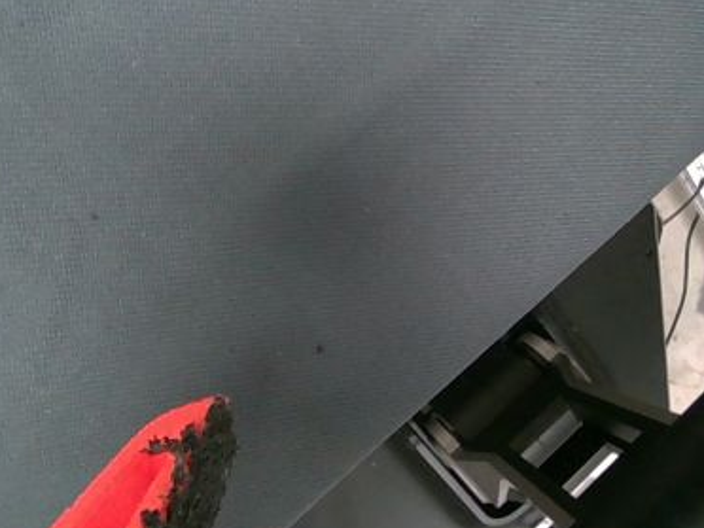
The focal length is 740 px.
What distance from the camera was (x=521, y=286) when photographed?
0.591ft

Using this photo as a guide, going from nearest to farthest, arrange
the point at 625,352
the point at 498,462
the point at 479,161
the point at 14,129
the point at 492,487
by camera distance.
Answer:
1. the point at 14,129
2. the point at 479,161
3. the point at 498,462
4. the point at 492,487
5. the point at 625,352

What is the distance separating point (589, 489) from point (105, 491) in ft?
1.558

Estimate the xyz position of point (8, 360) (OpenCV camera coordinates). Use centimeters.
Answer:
(-6.6, 1.9, 15.2)

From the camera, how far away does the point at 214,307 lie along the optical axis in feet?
0.527

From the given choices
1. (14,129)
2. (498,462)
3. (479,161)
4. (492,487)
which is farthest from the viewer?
(492,487)

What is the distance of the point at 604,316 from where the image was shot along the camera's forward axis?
2.898 ft

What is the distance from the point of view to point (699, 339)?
4.436 ft

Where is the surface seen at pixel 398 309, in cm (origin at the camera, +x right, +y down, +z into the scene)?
(1.1, 1.1, 17.2)

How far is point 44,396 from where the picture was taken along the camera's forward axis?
0.155 meters

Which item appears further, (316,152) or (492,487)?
(492,487)

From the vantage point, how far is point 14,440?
155 mm

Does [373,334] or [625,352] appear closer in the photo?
[373,334]

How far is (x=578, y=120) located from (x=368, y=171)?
2.16 inches

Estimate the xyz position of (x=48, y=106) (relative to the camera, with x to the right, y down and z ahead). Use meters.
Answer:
(-0.056, -0.029, 0.145)

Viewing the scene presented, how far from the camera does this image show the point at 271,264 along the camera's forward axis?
0.162 m

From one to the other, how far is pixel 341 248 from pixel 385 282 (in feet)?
0.043

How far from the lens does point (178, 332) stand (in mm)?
159

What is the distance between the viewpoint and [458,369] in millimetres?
180

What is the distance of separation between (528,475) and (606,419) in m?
0.088

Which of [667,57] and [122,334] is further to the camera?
[667,57]

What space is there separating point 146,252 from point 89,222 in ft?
0.039

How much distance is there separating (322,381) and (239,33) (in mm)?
77
